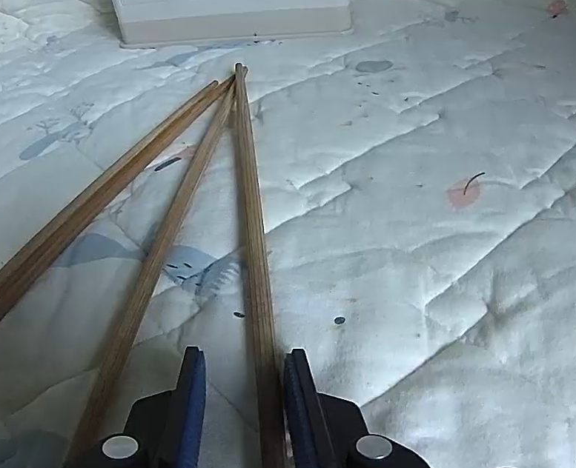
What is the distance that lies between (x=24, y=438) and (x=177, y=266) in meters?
0.082

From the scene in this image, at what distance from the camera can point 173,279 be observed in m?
0.158

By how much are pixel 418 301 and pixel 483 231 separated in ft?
0.142

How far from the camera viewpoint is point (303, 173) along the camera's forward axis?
0.643 feet

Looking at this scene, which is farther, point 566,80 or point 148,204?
point 566,80

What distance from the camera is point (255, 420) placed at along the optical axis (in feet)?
0.391

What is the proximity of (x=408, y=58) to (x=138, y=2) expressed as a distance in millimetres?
210

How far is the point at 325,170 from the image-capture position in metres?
0.196

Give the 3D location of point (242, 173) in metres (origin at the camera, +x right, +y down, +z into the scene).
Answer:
(-0.019, -0.026, 0.194)

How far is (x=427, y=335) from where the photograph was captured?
0.437 ft

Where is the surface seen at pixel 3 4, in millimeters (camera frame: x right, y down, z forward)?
(-321, -273, 404)

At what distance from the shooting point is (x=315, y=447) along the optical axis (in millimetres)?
81

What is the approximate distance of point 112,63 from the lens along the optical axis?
0.325 metres

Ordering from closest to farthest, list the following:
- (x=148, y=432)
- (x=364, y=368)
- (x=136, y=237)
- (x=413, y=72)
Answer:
(x=148, y=432) → (x=364, y=368) → (x=136, y=237) → (x=413, y=72)

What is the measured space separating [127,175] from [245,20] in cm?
17.7

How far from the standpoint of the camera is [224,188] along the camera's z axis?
0.191 metres

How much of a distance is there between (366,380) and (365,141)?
12.1cm

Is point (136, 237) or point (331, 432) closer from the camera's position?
point (331, 432)

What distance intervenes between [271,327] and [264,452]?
3.9 centimetres

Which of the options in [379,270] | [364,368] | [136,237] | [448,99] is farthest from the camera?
[448,99]

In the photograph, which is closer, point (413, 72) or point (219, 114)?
point (219, 114)

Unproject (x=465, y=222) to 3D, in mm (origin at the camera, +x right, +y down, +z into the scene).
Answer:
(68, -5, 166)

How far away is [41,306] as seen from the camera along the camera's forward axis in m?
0.152
